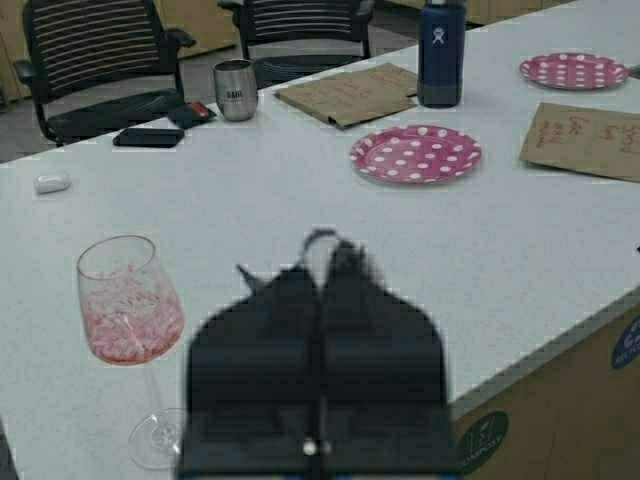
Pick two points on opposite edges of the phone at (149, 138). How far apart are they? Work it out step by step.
Real size ≈ 13.1 cm
Endpoints: (114, 138), (181, 138)
Size in pixels = 181 - 114 = 67 px
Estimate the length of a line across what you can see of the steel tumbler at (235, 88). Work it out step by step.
Real size ≈ 11.5 cm
Endpoints: (231, 60), (240, 120)
Size in pixels = √((240 - 231)² + (120 - 60)²) = 61 px
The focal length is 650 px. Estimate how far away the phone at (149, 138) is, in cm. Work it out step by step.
Distance = focal length · real size / size in pixels = 650 · 13.1 / 67 = 127.1 cm
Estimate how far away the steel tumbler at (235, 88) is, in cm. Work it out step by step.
Distance = focal length · real size / size in pixels = 650 · 11.5 / 61 = 122.5 cm
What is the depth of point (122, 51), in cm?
219.7
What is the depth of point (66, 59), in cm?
212.7
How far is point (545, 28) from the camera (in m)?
1.632
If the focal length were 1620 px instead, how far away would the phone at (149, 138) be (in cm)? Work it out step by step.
Distance = focal length · real size / size in pixels = 1620 · 13.1 / 67 = 316.7 cm
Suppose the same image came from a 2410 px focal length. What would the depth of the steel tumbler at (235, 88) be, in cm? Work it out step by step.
Distance = focal length · real size / size in pixels = 2410 · 11.5 / 61 = 454.3 cm
